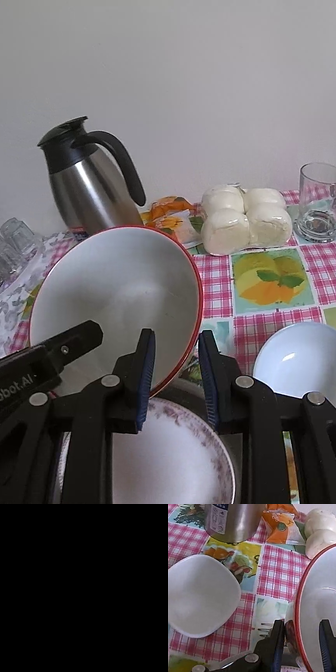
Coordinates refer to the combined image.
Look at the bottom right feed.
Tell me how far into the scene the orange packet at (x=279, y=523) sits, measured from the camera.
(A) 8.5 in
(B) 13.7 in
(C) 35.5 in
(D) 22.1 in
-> B
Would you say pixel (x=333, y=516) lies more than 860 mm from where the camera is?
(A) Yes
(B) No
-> B
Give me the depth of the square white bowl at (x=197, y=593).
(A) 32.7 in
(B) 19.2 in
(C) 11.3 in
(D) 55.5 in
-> C
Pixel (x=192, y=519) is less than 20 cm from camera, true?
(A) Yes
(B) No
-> B
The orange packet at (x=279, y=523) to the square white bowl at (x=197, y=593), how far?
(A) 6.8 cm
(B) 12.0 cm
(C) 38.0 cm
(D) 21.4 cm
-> D
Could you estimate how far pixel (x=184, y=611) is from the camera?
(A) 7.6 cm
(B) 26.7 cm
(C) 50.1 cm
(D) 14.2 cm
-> B
